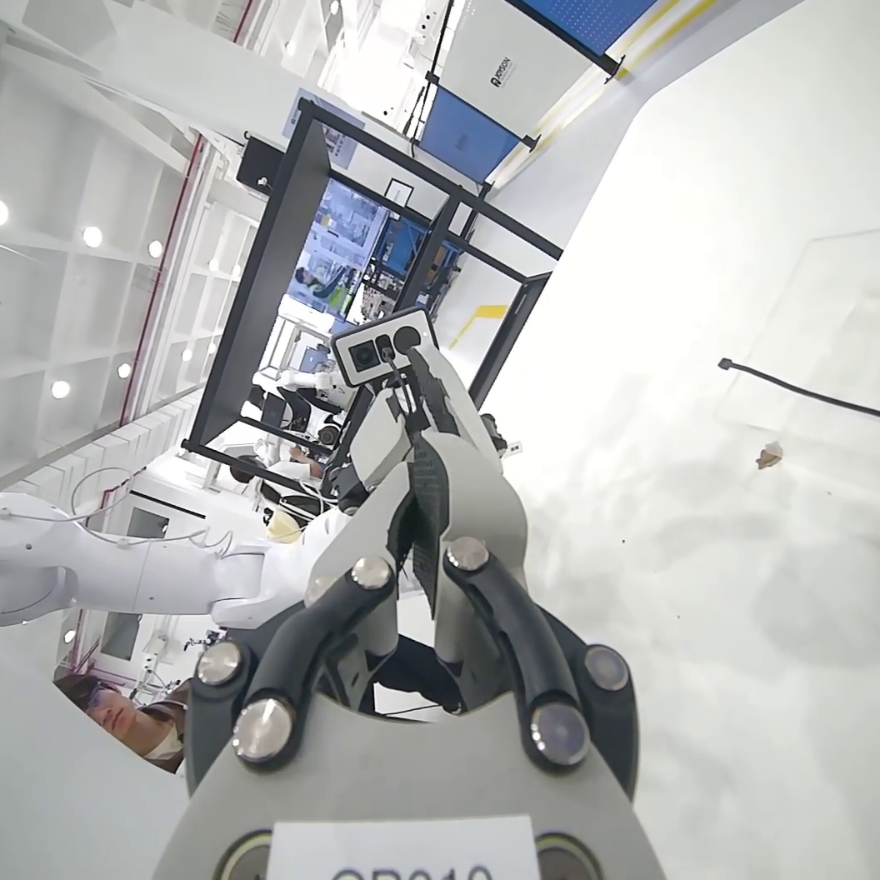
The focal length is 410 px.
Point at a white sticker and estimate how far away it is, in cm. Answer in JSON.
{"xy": [496, 847], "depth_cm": 4.8}
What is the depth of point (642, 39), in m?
2.287
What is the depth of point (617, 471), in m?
0.292
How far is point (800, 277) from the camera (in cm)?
20.9
